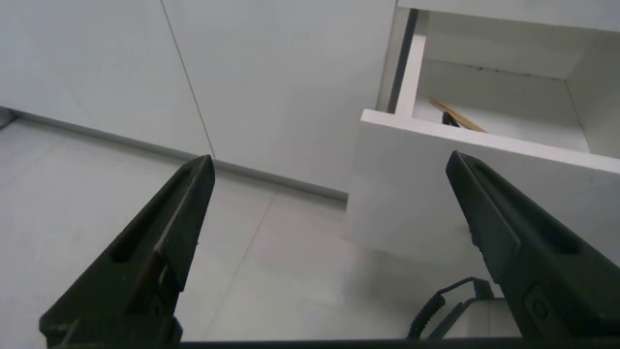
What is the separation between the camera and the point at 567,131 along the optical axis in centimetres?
53.2

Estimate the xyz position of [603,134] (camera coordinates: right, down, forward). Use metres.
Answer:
(0.448, -0.062, 0.479)

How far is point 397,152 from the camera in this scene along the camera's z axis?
11.82 inches

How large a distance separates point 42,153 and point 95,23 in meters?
0.61

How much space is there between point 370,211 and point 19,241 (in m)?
0.94

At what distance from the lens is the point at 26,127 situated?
1077mm

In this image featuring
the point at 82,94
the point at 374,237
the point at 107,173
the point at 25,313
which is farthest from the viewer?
the point at 107,173

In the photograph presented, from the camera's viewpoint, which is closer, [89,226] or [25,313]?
[25,313]

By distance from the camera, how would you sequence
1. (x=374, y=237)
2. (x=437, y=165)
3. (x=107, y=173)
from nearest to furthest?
1. (x=437, y=165)
2. (x=374, y=237)
3. (x=107, y=173)

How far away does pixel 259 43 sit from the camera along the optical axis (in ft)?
1.81

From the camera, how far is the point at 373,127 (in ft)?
0.95

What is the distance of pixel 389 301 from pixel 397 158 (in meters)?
0.51

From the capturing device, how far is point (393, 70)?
1.709ft

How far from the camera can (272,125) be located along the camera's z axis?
0.69 meters

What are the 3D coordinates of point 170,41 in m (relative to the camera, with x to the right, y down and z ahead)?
(-0.259, -0.254, 0.603)

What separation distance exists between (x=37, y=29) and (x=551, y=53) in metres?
1.05

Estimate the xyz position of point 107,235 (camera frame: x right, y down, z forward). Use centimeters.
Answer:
(-52.0, 15.5, 82.3)

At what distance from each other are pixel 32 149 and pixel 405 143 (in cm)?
120.8

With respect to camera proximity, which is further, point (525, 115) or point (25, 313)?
point (25, 313)

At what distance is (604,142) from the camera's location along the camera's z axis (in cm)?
47.2

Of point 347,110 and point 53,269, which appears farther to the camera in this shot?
point 53,269

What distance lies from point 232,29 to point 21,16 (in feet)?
1.64

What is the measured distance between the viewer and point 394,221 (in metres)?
0.38
